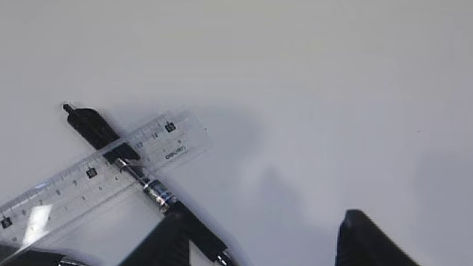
[request] The ruler seen at column 84, row 174 on the left side of the tool?
[reply] Yes
[request] Tell me the distance between the camera and the ruler seen at column 84, row 174.
[reply] About 26.1 cm
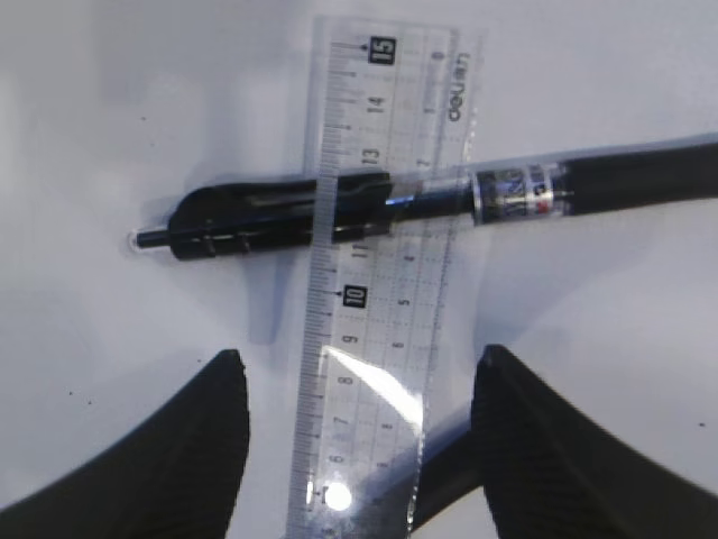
[request] The black pen seen at column 449, row 198 on the left side of the tool?
[reply] No
[request] Tell me the distance between the camera and the black pen seen at column 449, row 198.
[reply] About 11.5 cm
